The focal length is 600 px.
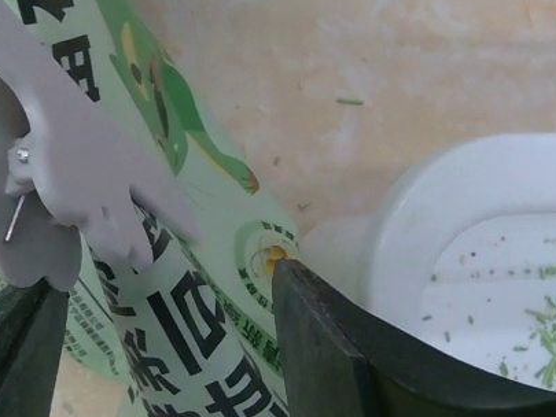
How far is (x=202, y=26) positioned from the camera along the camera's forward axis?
0.954ft

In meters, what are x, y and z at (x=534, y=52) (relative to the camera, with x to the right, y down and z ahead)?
(0.141, -0.087, 0.351)

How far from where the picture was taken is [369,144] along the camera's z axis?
0.322m

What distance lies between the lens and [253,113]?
30.1cm

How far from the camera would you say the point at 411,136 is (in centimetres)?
32.9

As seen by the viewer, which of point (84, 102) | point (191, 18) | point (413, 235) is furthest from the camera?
point (191, 18)

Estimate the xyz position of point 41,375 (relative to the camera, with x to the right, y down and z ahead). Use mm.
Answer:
(-48, 34, 116)

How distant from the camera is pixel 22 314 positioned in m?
0.102

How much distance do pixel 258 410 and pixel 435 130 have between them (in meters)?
0.199

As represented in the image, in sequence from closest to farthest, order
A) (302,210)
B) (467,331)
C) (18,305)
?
(18,305)
(302,210)
(467,331)

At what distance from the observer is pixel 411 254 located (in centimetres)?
16.3

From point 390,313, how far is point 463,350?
19.7 cm

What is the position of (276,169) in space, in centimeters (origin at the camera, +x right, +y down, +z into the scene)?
(-0.2, -2.0, 30.6)

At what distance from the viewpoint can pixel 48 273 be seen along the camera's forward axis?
13.3 cm

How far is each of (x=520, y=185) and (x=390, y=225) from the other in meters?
0.040

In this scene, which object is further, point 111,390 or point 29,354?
point 111,390

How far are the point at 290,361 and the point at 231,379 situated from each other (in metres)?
0.055

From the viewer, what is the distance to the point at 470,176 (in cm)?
16.8

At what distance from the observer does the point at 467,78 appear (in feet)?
1.109

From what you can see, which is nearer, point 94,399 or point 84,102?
point 84,102

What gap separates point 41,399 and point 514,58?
0.315 m

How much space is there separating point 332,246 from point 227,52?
0.113 metres

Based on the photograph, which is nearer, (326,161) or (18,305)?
(18,305)
